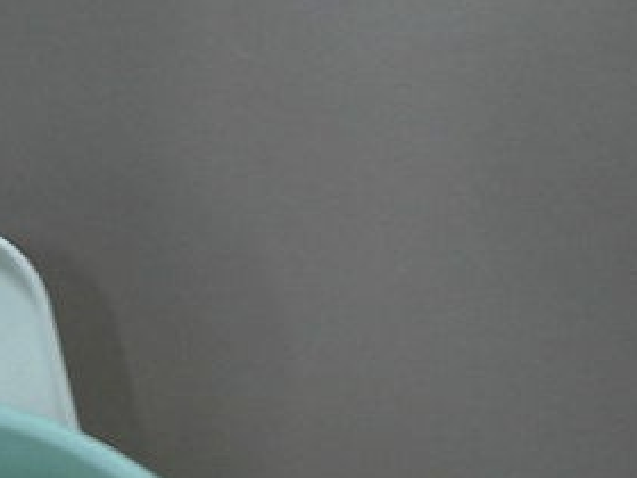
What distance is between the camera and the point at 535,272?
33.3 cm

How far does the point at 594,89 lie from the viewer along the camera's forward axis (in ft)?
1.097

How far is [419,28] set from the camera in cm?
33.6

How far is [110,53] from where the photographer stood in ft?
1.111

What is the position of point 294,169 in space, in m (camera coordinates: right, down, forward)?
(-0.008, -0.022, 0.336)

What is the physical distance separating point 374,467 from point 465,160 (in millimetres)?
101

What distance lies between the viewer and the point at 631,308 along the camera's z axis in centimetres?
33.1

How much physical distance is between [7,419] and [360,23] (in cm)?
18.8

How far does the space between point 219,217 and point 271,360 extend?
0.160ft

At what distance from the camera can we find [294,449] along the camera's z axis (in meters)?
0.332

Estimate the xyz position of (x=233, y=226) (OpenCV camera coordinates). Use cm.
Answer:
(-2.7, -0.4, 33.6)

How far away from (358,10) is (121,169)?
91mm

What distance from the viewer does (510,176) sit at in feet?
1.095

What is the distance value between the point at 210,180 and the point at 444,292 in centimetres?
8.2

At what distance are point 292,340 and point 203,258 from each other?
0.039m

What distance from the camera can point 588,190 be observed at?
33.3cm

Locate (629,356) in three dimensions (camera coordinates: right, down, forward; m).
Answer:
(0.096, 0.036, 0.331)

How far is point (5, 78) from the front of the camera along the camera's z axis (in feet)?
1.113
